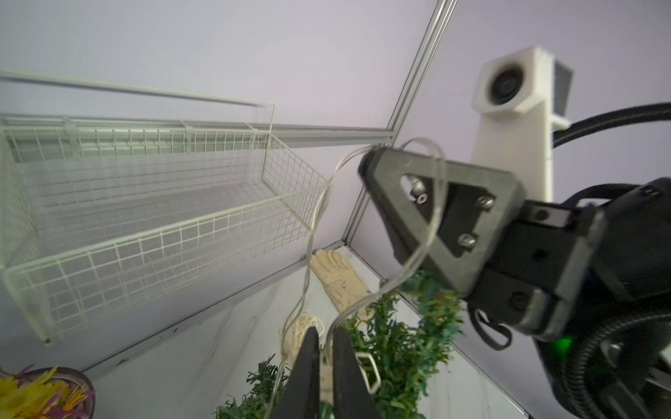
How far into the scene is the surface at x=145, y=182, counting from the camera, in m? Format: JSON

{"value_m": 0.312}

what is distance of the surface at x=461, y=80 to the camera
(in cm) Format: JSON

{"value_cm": 56.7}

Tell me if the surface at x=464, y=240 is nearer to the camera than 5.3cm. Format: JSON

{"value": false}

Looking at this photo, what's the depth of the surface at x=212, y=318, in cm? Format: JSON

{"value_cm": 51.5}

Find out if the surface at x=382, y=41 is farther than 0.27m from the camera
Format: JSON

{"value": true}

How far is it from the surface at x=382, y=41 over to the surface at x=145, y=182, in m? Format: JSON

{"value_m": 0.485}

